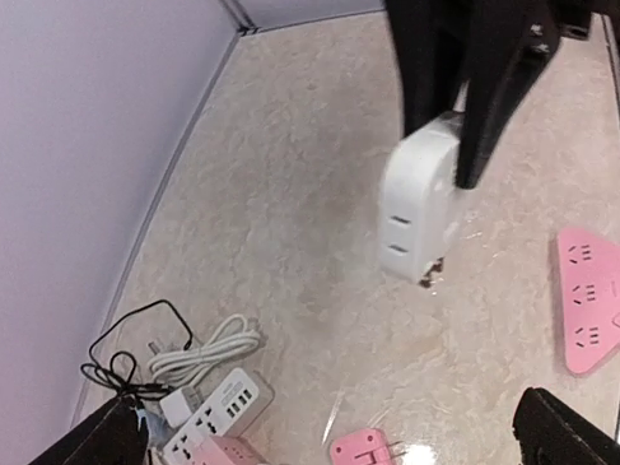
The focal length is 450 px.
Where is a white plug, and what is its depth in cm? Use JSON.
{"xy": [423, 207], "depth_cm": 13.9}
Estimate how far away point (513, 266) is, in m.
0.448
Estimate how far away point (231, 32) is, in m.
0.944
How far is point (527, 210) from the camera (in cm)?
47.1
